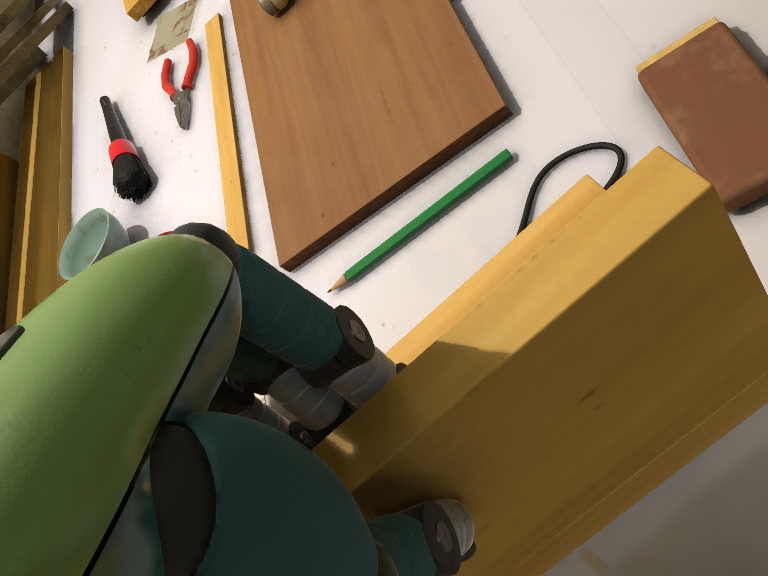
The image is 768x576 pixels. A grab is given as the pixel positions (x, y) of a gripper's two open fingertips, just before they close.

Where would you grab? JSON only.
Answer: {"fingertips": [[411, 212], [425, 242]]}

